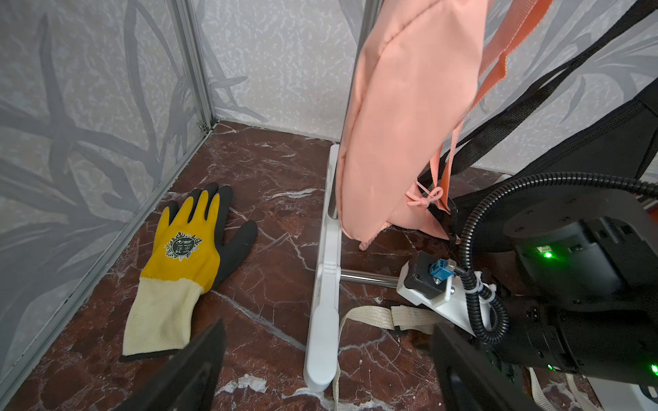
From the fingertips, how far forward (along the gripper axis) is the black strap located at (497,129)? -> approximately 204 millimetres
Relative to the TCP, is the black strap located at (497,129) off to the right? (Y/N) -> Y
